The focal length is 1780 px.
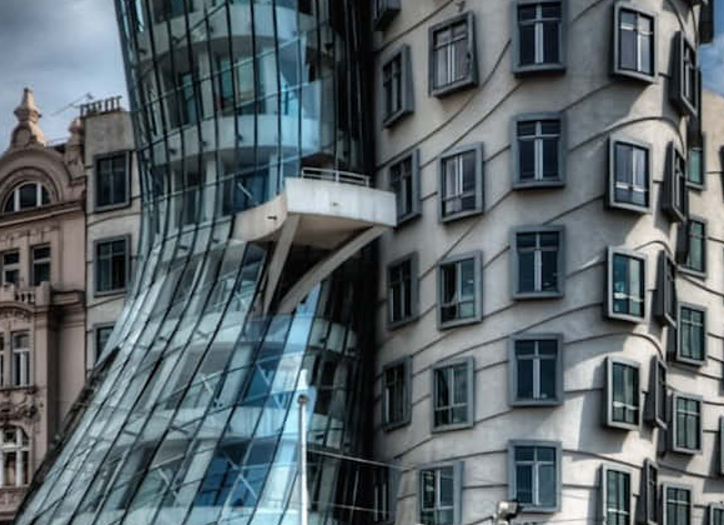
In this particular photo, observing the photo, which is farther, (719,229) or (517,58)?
(719,229)

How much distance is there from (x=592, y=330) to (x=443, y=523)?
769 cm

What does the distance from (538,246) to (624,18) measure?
26.3ft

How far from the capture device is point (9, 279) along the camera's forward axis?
7470cm

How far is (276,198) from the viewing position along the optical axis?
2329 inches

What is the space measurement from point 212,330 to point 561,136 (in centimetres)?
1295

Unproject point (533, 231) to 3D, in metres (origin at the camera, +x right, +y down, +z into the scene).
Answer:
(5.48, -0.98, 56.59)

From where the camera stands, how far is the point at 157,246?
64947 mm

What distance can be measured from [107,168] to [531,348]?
23775 mm

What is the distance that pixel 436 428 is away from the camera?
5771 centimetres

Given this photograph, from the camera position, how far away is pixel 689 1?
2370 inches

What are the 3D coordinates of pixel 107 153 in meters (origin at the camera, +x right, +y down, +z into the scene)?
(-10.32, -4.45, 72.56)

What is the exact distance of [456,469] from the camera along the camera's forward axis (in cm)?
5648

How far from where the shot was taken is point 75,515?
5455 cm

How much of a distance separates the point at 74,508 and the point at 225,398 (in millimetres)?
5656

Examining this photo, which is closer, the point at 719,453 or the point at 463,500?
the point at 463,500

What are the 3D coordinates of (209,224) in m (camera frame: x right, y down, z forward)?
(-5.37, -1.35, 62.75)

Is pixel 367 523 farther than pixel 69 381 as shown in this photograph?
No

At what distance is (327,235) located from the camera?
60175 millimetres

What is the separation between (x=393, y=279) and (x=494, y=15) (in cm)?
965

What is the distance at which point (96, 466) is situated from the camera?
5597cm
